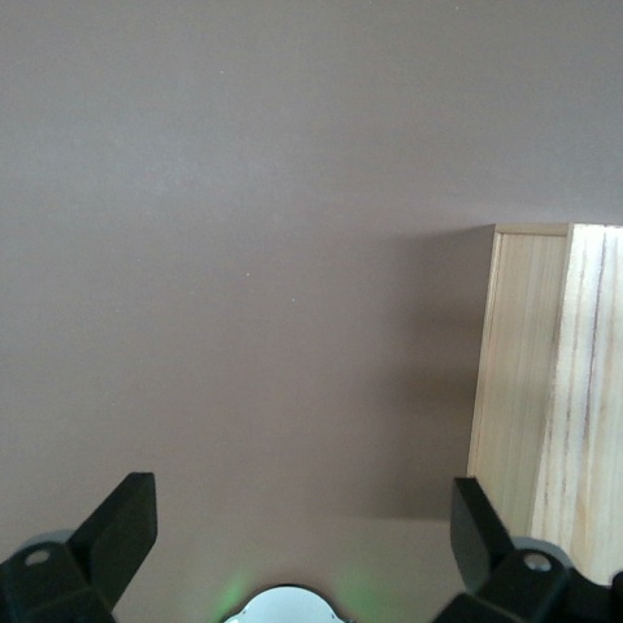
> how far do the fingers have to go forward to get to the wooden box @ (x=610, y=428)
Something like 29.0 centimetres.
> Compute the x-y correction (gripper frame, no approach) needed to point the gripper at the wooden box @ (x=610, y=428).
Move the gripper 26.2 centimetres right and 6.6 centimetres down.
